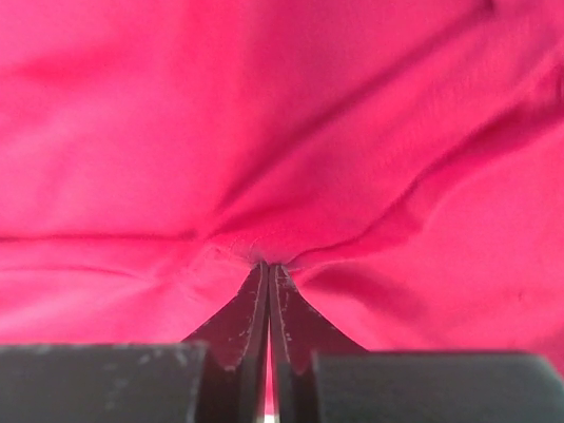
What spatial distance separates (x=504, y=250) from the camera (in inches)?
6.57

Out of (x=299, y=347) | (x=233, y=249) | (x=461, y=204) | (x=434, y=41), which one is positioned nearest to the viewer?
(x=299, y=347)

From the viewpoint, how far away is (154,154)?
188 mm

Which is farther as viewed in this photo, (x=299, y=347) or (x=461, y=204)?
(x=461, y=204)

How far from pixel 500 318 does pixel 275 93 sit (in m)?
0.136

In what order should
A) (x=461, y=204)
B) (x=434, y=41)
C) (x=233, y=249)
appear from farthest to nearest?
(x=233, y=249) → (x=461, y=204) → (x=434, y=41)

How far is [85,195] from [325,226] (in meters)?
0.121

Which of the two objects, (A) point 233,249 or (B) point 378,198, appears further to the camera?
(A) point 233,249

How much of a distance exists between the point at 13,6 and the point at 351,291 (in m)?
0.189

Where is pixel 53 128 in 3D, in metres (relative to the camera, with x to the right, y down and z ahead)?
(-0.106, -0.039, 0.189)

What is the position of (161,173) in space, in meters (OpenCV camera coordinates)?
(-0.056, -0.018, 0.191)

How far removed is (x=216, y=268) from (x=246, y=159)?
0.055m

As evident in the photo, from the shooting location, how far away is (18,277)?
22.9 cm

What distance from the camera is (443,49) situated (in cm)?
14.1

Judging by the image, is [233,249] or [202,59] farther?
[233,249]

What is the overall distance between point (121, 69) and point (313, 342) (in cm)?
14.2

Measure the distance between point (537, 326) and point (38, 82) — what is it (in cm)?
24.2

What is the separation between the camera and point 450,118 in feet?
0.482

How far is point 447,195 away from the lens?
161 mm

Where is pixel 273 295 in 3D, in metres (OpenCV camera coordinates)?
(-0.002, 0.022, 0.109)

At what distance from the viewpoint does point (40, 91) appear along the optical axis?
0.181 metres

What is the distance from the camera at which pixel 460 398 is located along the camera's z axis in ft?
0.103

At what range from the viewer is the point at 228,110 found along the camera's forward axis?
6.56 inches
